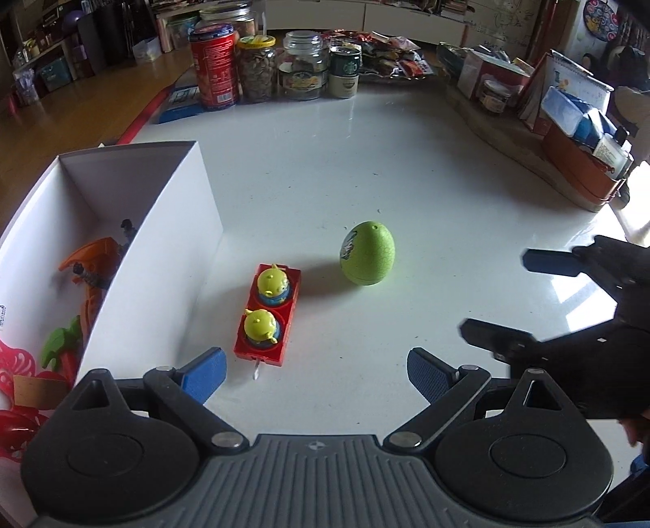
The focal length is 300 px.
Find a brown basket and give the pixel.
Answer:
(585,171)

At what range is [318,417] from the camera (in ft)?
0.74

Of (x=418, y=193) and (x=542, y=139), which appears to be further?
(x=542, y=139)

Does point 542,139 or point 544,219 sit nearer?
point 544,219

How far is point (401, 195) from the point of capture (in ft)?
1.16

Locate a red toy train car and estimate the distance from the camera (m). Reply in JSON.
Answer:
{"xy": [268, 316], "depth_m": 0.224}

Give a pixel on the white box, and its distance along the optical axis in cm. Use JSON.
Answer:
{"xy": [154, 244], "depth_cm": 18.1}

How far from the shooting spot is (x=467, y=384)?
8.3 centimetres

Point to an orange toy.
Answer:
[92,268]

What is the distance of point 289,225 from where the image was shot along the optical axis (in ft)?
1.06

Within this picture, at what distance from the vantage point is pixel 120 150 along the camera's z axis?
0.22m

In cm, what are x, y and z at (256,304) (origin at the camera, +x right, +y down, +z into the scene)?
(-5.0, 1.9, 24.7)

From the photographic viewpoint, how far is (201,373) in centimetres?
11.1

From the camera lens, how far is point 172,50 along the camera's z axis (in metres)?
1.56

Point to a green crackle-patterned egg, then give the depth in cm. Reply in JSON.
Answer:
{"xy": [364, 254], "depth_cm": 24.2}

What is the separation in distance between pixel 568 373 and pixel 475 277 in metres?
0.22

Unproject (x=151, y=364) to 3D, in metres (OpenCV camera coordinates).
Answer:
(-0.122, 0.061, 0.192)

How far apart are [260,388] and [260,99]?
471mm

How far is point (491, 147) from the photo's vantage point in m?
0.44

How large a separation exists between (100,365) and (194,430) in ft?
0.38

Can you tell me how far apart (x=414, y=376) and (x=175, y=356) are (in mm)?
197
